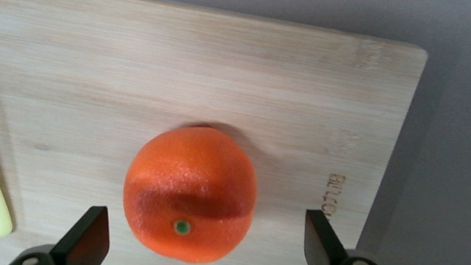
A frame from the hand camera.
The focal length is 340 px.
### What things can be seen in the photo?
An orange fruit on a light wooden board over a grey surface, part of a pale green object at the left edge, and two dark gripper fingers.

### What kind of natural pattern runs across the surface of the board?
Woodgrain

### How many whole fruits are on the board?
One

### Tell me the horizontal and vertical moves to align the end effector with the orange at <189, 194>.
left: 0.8 centimetres, then up: 1.7 centimetres

